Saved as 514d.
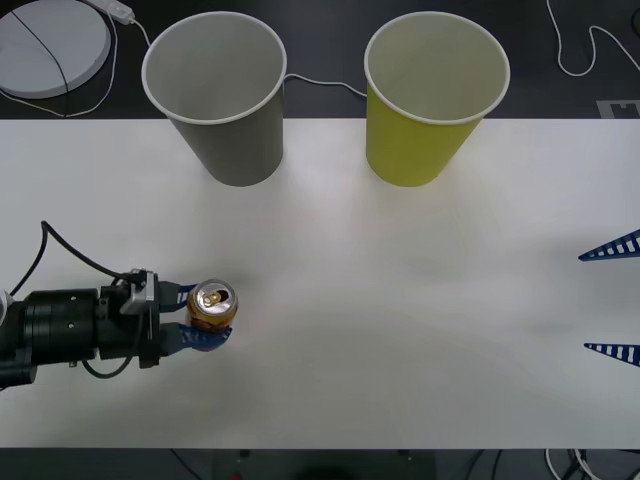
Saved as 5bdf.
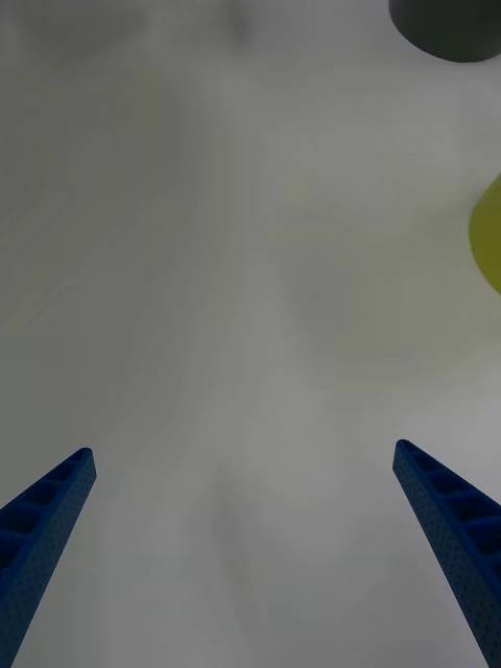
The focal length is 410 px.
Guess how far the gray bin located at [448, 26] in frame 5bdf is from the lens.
43.8 centimeters
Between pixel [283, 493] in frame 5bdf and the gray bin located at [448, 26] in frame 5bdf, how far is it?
50.8 centimeters
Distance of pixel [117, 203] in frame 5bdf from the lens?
36.1 centimeters
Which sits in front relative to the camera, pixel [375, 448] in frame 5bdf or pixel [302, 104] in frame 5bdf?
Pixel [375, 448] in frame 5bdf
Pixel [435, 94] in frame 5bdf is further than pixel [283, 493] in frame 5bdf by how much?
15.0 centimeters
